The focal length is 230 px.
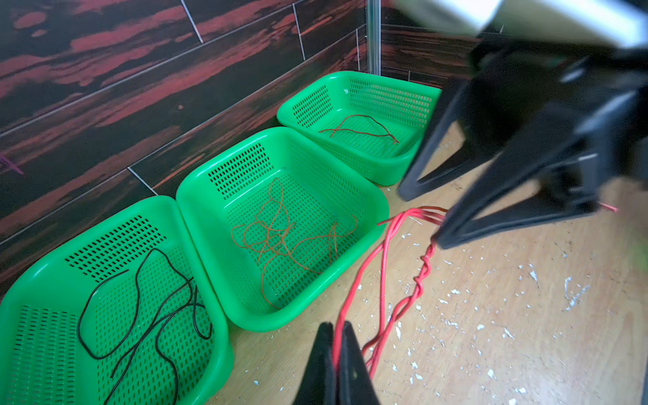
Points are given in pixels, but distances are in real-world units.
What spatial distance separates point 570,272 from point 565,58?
36.3 cm

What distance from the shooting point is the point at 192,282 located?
0.41 meters

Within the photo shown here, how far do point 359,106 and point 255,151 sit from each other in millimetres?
333

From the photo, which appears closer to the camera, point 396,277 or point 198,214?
point 396,277

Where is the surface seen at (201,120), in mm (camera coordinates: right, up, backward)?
(-278, 167, -474)

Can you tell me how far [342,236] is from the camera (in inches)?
16.74

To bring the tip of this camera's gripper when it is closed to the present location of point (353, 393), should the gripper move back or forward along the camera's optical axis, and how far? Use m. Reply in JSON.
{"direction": "back", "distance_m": 0.035}

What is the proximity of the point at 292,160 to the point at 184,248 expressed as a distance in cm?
28.0

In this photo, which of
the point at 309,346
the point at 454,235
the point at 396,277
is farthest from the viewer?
the point at 396,277

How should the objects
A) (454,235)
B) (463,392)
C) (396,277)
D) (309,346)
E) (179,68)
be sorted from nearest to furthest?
(454,235)
(463,392)
(309,346)
(396,277)
(179,68)

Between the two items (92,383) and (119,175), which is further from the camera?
(119,175)

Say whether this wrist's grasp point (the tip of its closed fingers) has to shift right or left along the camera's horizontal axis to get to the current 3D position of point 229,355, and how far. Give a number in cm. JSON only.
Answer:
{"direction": "left", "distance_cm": 13.7}

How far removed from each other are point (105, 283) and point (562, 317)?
30.00 inches

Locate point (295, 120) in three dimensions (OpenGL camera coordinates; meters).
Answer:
(-0.103, 0.216, -0.610)

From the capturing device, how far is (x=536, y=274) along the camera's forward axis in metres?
0.34

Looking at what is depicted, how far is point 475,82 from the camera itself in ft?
0.46

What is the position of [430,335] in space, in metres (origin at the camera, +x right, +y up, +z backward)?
(0.133, -0.168, -0.317)

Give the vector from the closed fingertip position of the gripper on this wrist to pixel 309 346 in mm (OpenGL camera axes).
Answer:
(-36, -140, -237)

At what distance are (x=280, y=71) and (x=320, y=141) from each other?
22.1 cm

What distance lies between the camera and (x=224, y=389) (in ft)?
1.03

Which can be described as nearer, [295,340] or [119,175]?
[295,340]

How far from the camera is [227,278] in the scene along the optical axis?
0.32m

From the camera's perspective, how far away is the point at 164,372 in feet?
1.09

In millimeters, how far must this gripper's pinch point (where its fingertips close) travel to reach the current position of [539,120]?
129

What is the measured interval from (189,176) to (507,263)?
59.2 centimetres

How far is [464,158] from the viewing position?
17.3 cm

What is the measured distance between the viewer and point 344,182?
40.5cm
